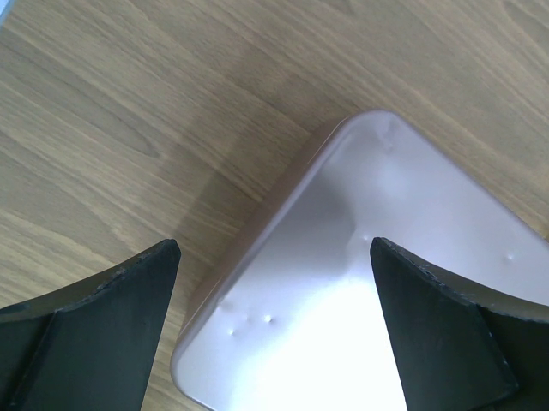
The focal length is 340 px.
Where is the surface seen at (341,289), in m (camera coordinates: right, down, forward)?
(0.034, 0.043, 0.177)

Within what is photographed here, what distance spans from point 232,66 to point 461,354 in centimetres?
19.8

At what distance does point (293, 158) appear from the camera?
8.85 inches

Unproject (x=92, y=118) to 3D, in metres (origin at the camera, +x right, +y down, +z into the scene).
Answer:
(-0.117, -0.057, 0.211)

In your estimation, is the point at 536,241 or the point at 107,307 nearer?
the point at 107,307

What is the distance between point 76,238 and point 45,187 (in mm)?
38

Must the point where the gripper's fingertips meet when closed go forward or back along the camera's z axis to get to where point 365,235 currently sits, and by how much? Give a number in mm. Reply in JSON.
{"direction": "forward", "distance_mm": 25}

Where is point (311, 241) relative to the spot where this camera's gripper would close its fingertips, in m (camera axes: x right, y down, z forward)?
(0.019, -0.001, 0.021)

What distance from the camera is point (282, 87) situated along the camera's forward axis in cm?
21.9

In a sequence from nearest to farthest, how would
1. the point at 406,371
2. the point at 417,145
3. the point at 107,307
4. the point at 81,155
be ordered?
1. the point at 107,307
2. the point at 406,371
3. the point at 417,145
4. the point at 81,155

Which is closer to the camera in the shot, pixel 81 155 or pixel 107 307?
pixel 107 307

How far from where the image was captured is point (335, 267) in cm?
17.5

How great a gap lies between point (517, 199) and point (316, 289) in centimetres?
18.5

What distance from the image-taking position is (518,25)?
22.8 cm

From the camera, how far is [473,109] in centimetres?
23.5

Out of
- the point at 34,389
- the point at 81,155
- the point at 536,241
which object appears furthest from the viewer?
the point at 81,155

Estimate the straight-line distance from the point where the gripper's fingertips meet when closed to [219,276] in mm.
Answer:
51

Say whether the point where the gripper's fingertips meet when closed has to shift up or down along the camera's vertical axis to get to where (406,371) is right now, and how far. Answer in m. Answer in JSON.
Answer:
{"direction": "down", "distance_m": 0.038}

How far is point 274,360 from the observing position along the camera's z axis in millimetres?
179

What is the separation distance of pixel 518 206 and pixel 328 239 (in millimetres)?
178

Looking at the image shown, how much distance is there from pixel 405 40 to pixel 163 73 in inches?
6.30

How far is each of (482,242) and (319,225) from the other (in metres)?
0.10

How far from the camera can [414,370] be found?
105 millimetres

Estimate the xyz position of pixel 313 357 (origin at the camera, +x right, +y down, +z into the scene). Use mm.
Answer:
(20, 81, 181)

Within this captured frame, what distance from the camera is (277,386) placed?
18.2 cm

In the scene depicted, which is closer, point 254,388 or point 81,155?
point 254,388

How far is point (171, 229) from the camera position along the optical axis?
228 mm
